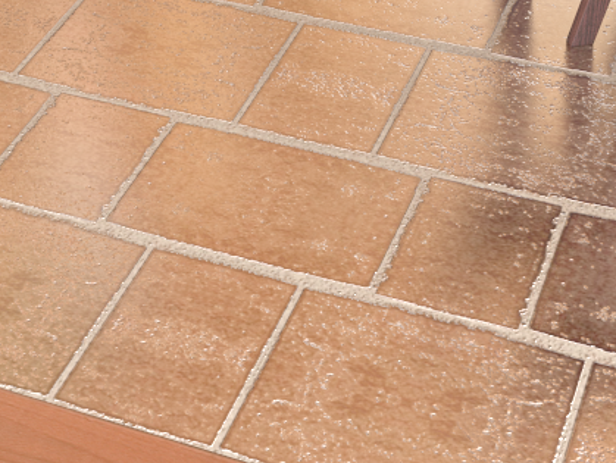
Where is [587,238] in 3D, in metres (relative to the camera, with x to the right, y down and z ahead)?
(0.52, 0.02, 2.47)

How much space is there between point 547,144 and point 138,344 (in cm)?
96

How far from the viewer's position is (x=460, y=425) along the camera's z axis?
6.94ft

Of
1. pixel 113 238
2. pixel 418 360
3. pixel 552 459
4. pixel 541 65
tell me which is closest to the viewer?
pixel 552 459

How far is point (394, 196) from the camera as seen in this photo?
2.56 meters

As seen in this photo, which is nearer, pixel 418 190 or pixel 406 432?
pixel 406 432

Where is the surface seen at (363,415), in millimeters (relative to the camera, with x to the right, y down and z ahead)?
(92, 301, 2129)

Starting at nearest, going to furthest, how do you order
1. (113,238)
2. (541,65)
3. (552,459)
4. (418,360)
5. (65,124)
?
(552,459) < (418,360) < (113,238) < (65,124) < (541,65)

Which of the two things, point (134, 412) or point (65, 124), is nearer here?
point (134, 412)

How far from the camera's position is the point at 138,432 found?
2.09m

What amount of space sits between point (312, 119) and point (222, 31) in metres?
0.39

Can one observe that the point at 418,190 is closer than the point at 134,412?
No

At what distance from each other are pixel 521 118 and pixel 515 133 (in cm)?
5

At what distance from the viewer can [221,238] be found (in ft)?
8.06

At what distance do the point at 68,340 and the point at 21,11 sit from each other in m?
1.10

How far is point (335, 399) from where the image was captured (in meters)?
2.16

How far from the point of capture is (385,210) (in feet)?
8.28

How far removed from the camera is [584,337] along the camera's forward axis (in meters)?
2.28

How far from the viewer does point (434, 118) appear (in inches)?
108

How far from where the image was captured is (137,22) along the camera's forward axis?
9.90 feet

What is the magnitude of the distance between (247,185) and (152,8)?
0.69 metres

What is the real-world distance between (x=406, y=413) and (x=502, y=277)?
15.1 inches

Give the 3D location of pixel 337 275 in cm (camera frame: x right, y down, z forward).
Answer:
(5, 8, 239)
